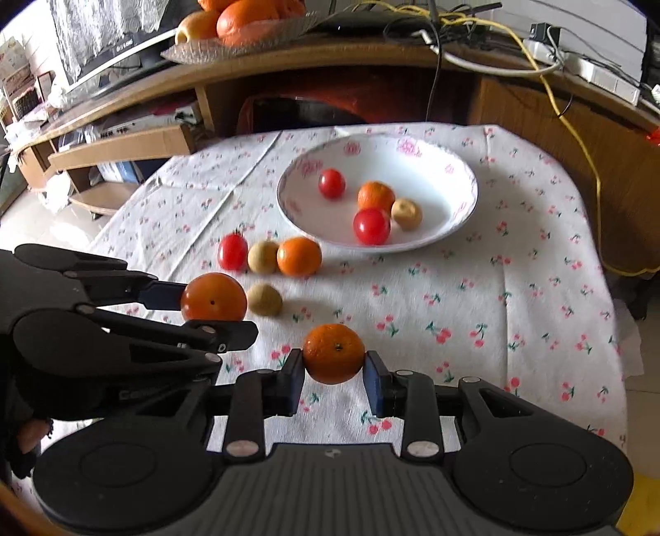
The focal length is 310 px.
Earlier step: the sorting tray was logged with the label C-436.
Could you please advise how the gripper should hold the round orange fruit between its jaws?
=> Please hold it gently with light, even pressure so that it isn't squashed.
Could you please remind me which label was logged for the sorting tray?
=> The sorting tray was logged with the label C-436.
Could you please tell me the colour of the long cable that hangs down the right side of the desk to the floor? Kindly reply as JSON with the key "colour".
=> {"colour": "yellow"}
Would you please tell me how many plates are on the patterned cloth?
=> There is one plate on the cloth.
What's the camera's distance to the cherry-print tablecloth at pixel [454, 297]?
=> 0.210 m.
